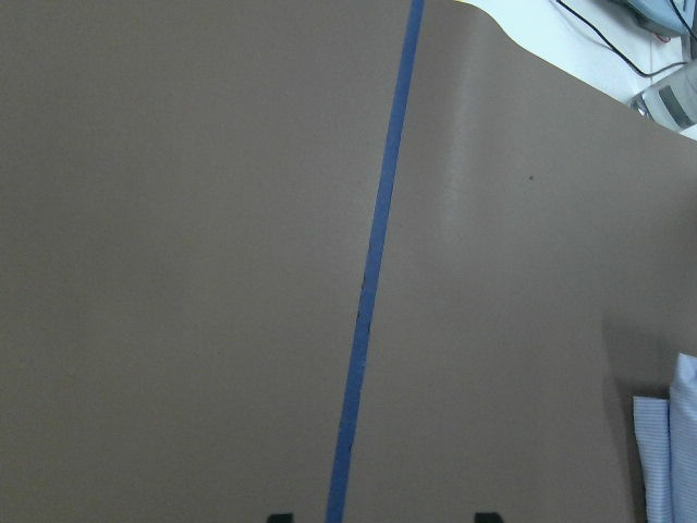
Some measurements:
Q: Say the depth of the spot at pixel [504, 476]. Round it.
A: approx. 31 cm
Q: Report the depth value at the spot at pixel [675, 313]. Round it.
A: approx. 40 cm
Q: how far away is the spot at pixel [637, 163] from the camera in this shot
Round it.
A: approx. 44 cm
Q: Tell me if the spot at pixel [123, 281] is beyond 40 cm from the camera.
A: no
